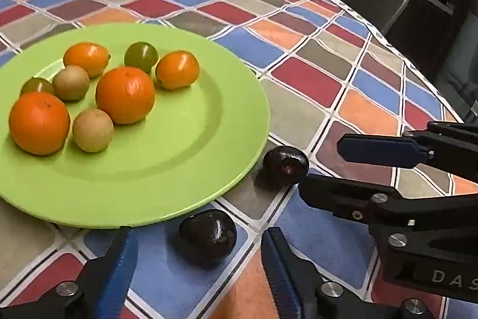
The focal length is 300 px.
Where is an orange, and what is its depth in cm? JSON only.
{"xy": [126, 88], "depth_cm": 17.3}
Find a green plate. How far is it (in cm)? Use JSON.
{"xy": [201, 138], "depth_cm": 19.1}
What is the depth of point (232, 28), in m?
0.333
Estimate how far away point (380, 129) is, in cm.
24.7
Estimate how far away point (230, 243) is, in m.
0.136
